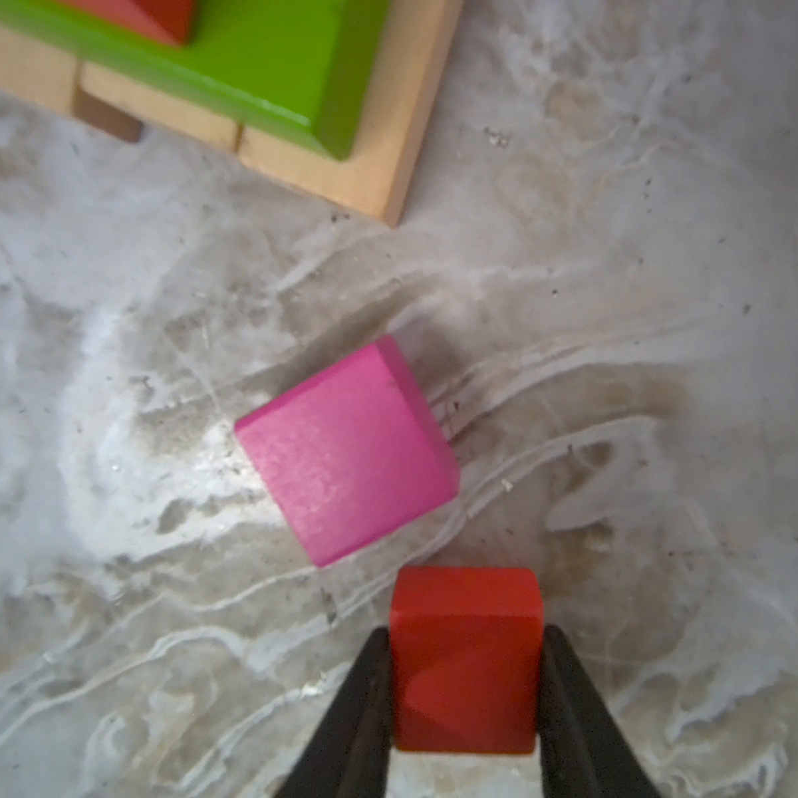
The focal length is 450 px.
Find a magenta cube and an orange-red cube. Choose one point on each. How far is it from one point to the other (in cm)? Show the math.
Magenta cube: at (346, 452), depth: about 7.9 cm
Orange-red cube: at (463, 608), depth: about 8.7 cm
Gap across the image: about 3.6 cm
Depth gap = 8.7 - 7.9 = 0.8 cm
Total distance = sqrt(gap across the image^2 + depth gap^2) = sqrt(3.6^2 + 0.8^2) = 3.7 cm
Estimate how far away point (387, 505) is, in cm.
8.1
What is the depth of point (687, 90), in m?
0.08
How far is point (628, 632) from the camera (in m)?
0.10
